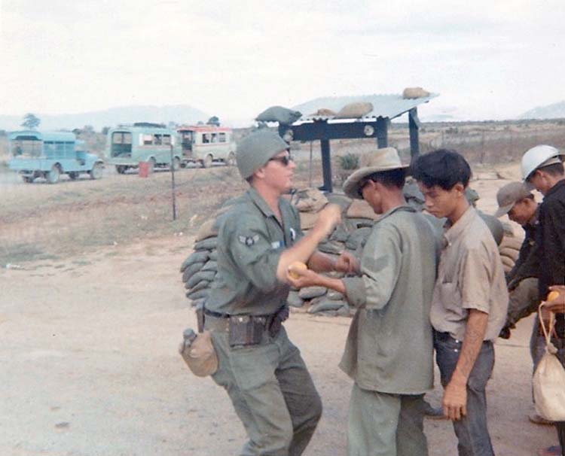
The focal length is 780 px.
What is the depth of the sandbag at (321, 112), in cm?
875.0
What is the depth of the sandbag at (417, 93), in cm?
878.1
